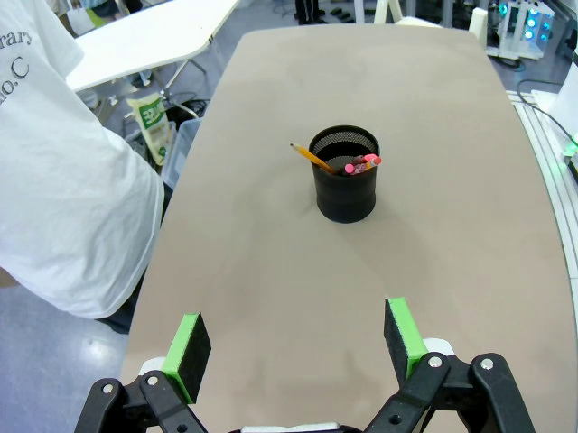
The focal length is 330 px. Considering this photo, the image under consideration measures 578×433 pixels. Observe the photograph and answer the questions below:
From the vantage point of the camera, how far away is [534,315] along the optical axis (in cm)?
32.0

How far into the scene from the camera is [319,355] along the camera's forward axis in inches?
13.90

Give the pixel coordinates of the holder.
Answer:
(343, 174)

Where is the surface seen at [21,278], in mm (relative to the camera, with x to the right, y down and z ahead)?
(-463, 93, 418)

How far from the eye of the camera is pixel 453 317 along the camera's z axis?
13.57 inches

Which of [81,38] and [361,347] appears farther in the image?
[81,38]

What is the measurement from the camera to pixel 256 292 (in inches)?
15.97

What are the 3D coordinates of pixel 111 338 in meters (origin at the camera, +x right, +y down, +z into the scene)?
(-0.920, 0.586, 1.426)

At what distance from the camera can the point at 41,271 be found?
0.425m

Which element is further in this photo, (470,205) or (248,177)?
(248,177)

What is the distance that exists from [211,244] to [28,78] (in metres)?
0.377

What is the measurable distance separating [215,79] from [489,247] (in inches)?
94.38

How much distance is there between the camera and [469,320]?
0.338 m

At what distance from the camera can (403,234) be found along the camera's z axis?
1.345 ft

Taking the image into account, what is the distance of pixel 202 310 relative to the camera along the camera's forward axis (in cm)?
40.5

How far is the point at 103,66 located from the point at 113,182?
694 mm

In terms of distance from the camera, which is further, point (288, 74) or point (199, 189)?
point (288, 74)

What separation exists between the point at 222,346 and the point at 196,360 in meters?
0.275
